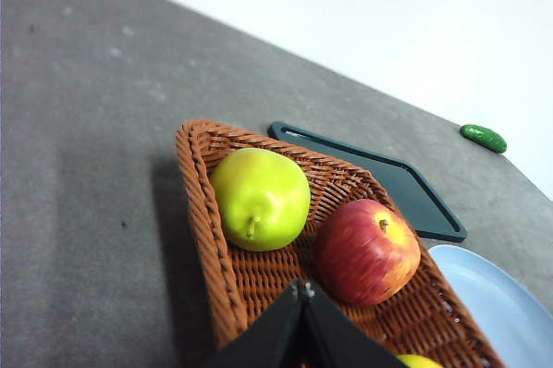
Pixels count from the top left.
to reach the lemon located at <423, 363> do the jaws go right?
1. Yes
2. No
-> 1.
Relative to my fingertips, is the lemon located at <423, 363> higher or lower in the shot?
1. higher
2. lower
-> 2.
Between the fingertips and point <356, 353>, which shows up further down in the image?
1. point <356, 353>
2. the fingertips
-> 1.
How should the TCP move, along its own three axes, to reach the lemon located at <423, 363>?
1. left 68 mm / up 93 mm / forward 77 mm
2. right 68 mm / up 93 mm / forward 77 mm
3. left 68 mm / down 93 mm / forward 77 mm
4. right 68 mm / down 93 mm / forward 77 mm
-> 4.
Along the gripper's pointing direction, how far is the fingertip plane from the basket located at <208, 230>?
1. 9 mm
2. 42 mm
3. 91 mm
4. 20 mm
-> 3.
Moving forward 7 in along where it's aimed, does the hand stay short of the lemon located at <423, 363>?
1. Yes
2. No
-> 2.
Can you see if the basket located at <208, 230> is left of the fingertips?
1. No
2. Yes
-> 2.
